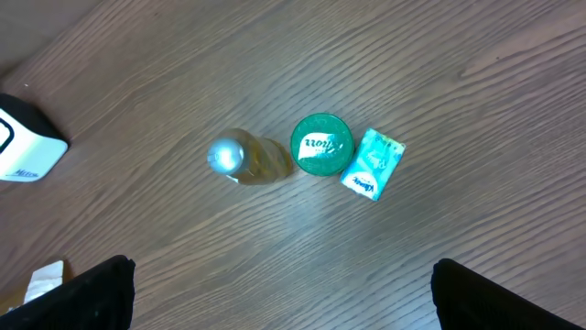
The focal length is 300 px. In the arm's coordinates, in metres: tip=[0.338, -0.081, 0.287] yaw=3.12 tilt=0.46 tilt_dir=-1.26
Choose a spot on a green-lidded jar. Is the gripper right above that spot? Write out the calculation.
Green-lidded jar: at (322, 141)
Going straight down, the gripper lands at: (327, 192)
Gap right in the picture: about -0.001 m
Gap up in the picture: about 0.059 m
Picture right, in the arm's axes = (cos(yaw), sin(yaw)) = (cos(3.12), sin(3.12)) = (-1.000, 0.022)
Picture up, in the arm's axes = (-sin(yaw), cos(yaw)) = (-0.022, -1.000)
Move = gap right * picture right + gap up * picture up = -0.001 * (-1.000, 0.022) + 0.059 * (-0.022, -1.000) = (0.000, -0.059) m
Goal = tip + move = (0.338, -0.081) + (0.000, -0.059) = (0.338, -0.140) m
Distance to move = sqrt(0.000^2 + (-0.059)^2) = 0.059 m
Lined up (within 0.02 m)? 0.059 >= 0.02, so no
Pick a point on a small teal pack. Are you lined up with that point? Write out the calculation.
Small teal pack: at (367, 173)
Going straight down, the gripper lands at: (327, 192)
Gap right in the picture: about 0.047 m
Gap up in the picture: about 0.026 m
Picture right, in the arm's axes = (cos(yaw), sin(yaw)) = (cos(3.12), sin(3.12)) = (-1.000, 0.022)
Picture up, in the arm's axes = (-sin(yaw), cos(yaw)) = (-0.022, -1.000)
Move = gap right * picture right + gap up * picture up = 0.047 * (-1.000, 0.022) + 0.026 * (-0.022, -1.000) = (-0.048, -0.025) m
Goal = tip + move = (0.338, -0.081) + (-0.048, -0.025) = (0.290, -0.106) m
Distance to move = sqrt((-0.048)^2 + (-0.025)^2) = 0.054 m
Lined up (within 0.02 m)? 0.054 >= 0.02, so no
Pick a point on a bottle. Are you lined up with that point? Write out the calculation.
Bottle: at (247, 157)
Going straight down, the gripper lands at: (327, 192)
Gap right in the picture: about -0.058 m
Gap up in the picture: about 0.041 m
Picture right, in the arm's axes = (cos(yaw), sin(yaw)) = (cos(3.12), sin(3.12)) = (-1.000, 0.022)
Picture up, in the arm's axes = (-sin(yaw), cos(yaw)) = (-0.022, -1.000)
Move = gap right * picture right + gap up * picture up = -0.058 * (-1.000, 0.022) + 0.041 * (-0.022, -1.000) = (0.057, -0.042) m
Goal = tip + move = (0.338, -0.081) + (0.057, -0.042) = (0.395, -0.123) m
Distance to move = sqrt(0.057^2 + (-0.042)^2) = 0.071 m
Lined up (within 0.02 m)? 0.071 >= 0.02, so no
